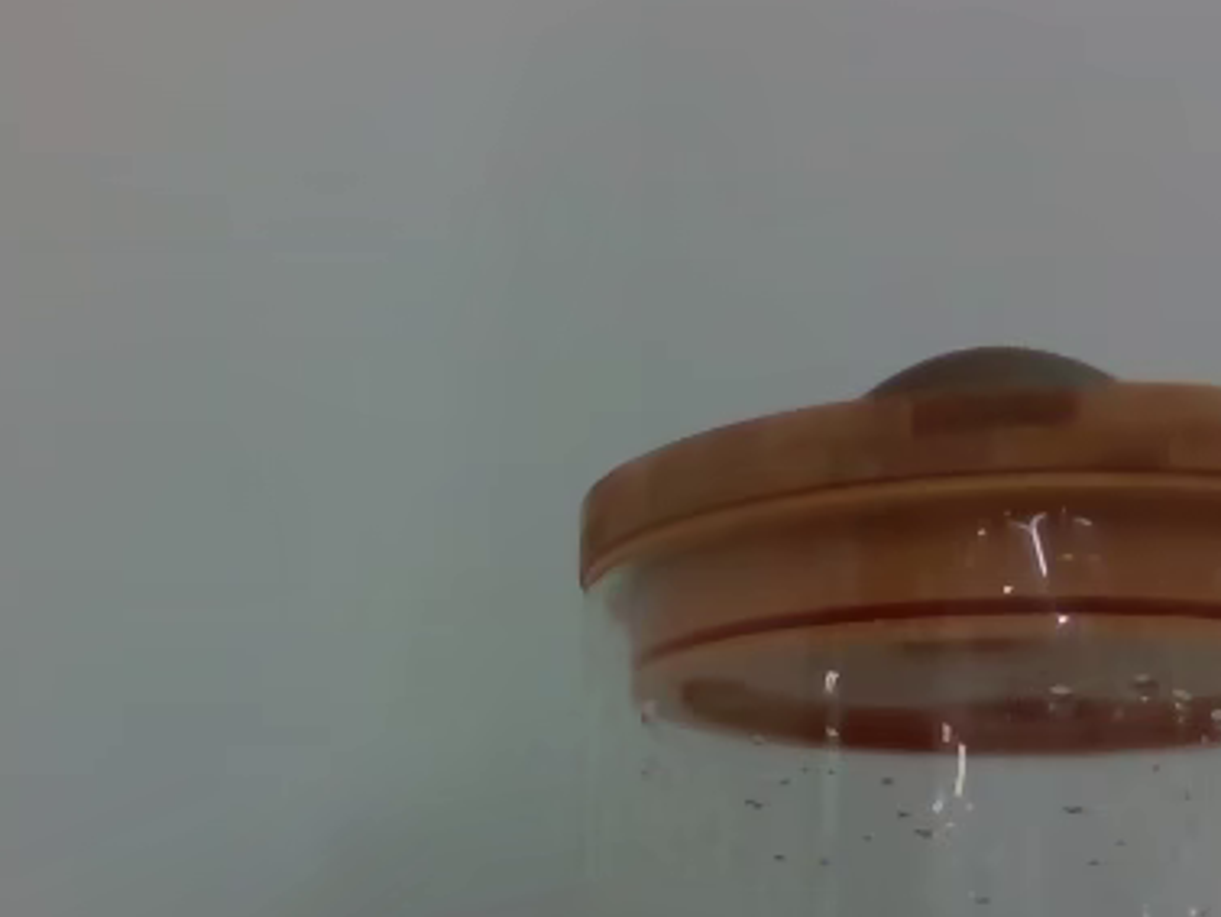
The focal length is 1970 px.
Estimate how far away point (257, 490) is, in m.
0.46
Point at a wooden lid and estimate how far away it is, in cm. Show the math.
Location: (999, 552)
Opposite edges: (1026, 351), (1026, 750)
Span in pixels = 750 − 351 = 399 px
Real span ≈ 6.2 cm
Depth = focal length × real span ÷ span in pixels = 1970 × 6.2 ÷ 399 = 30.6 cm
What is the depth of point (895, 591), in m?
0.30
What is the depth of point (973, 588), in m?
0.29
